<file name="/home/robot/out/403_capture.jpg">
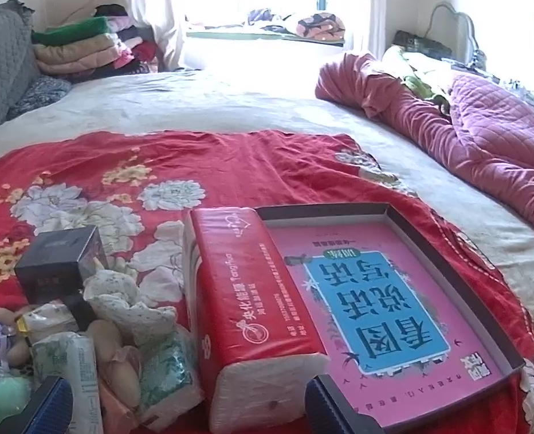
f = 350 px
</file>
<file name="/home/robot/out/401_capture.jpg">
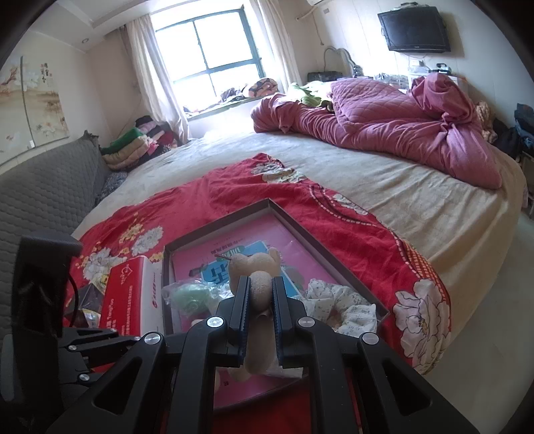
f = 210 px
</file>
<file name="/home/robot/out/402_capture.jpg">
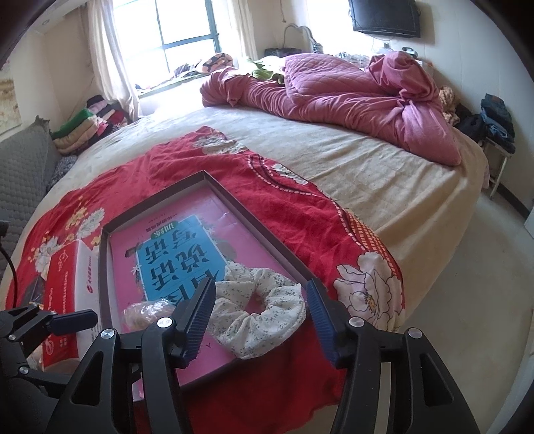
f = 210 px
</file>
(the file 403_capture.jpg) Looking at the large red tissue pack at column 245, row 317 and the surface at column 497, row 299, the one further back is the surface at column 497, row 299.
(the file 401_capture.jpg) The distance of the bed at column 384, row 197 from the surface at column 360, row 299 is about 25.3 cm.
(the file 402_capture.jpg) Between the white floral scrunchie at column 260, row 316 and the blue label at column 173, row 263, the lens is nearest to the white floral scrunchie.
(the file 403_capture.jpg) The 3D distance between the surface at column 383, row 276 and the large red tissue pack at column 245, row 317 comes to 24.2 cm.
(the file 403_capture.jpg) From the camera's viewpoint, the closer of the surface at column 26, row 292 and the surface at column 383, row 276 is the surface at column 26, row 292.
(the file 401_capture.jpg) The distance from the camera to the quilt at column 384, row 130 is 49.1 cm.
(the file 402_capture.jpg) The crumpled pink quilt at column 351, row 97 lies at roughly 51.0 cm from the camera.
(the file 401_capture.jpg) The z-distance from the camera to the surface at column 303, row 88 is 103.4 cm.
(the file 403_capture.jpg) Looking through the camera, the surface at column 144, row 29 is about 236.6 cm away.
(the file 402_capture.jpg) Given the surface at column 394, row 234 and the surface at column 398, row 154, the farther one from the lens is the surface at column 398, row 154.
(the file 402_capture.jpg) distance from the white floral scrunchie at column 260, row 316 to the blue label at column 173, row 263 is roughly 15.5 cm
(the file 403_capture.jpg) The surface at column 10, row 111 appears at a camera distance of 117.1 cm.
